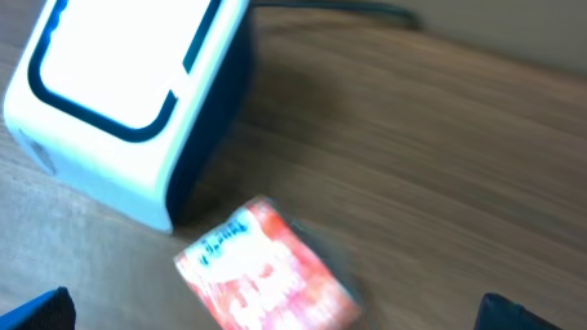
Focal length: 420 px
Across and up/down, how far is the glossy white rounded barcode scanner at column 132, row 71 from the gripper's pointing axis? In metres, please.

Shift 0.060 metres to the left and 0.033 metres up.

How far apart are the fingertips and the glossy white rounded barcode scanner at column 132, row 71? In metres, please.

0.121 metres, roughly.

